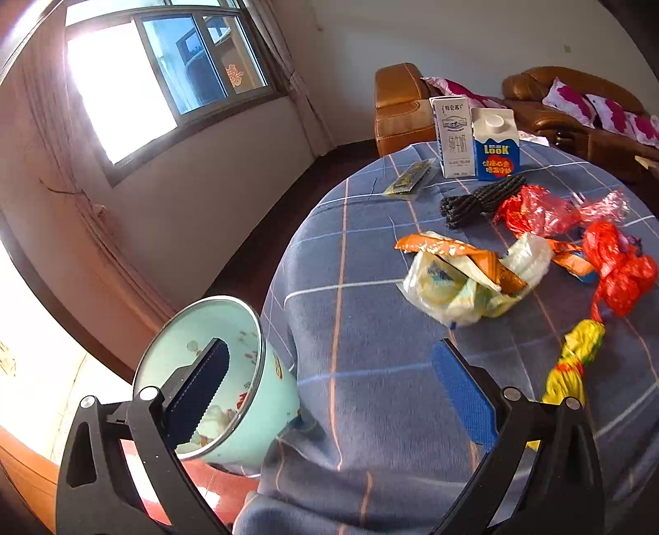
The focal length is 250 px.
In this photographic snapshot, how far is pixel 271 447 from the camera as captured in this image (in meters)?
0.206

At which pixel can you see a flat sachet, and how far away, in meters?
(408, 181), 0.343 meters

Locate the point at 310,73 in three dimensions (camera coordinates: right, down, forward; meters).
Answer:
(-0.188, -1.938, 1.937)

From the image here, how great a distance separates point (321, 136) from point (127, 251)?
6.791ft

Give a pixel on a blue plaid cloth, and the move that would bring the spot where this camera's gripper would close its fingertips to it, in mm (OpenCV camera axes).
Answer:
(354,329), offset (20, 13, 70)

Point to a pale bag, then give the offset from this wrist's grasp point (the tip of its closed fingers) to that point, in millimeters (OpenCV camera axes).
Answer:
(457, 280), offset (94, -28, 39)

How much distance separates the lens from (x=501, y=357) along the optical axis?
14.0 centimetres

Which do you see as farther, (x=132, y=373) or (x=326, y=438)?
(x=132, y=373)

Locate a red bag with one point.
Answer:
(622, 272)

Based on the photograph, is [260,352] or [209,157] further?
[209,157]

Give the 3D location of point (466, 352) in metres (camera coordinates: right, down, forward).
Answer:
(0.096, 0.058, 0.155)

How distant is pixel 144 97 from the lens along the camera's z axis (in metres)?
0.830

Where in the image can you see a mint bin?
(231, 371)

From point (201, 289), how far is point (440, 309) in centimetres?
131.9

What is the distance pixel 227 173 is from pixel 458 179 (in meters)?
1.418

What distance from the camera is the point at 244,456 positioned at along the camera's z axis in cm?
20.2

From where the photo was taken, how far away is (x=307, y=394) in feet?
0.606

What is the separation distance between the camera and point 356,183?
1.331 ft

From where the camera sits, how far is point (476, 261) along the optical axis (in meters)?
0.149

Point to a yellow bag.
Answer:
[573,362]

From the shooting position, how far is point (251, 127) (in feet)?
5.095

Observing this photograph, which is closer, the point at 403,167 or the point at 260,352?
the point at 260,352

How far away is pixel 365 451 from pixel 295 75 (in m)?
2.587
